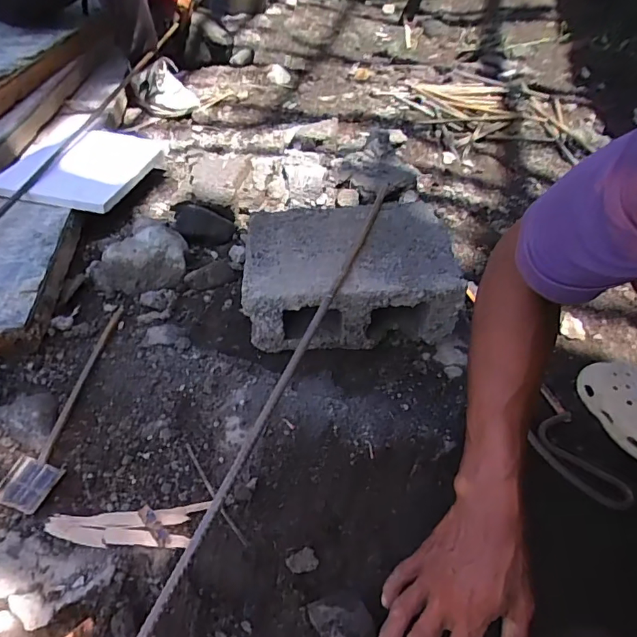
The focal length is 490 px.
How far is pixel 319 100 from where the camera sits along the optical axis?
1289mm

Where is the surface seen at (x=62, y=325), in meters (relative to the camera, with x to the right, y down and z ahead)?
(-0.382, 0.010, 0.726)

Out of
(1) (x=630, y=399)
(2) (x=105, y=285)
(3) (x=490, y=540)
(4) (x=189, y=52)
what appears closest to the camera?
(3) (x=490, y=540)

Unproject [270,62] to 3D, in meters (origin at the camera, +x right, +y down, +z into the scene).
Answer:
(-0.153, -0.819, 1.558)

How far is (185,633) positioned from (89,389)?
343 mm

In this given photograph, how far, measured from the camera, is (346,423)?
0.610 m

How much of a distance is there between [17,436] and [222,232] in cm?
44.6

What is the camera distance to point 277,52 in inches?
64.68

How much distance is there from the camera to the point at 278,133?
1163 millimetres

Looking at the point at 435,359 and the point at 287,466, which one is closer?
the point at 287,466

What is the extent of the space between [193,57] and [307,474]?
1.400 m

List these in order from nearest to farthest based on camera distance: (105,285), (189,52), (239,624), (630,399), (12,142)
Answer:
(239,624)
(630,399)
(105,285)
(12,142)
(189,52)

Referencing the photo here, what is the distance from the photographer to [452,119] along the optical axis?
1.142 m

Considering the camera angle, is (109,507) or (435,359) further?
(435,359)

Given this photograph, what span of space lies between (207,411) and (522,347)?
0.386 metres

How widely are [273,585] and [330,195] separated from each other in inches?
25.76

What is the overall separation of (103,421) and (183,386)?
0.352 ft

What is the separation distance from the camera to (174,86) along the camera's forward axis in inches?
52.10

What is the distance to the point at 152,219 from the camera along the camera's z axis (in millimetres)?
918

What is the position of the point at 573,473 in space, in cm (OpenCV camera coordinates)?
(31.1, 18.9, 59.4)

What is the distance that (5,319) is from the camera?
66.9cm

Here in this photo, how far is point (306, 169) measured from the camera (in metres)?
0.968

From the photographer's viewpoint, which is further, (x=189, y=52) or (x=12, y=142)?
(x=189, y=52)
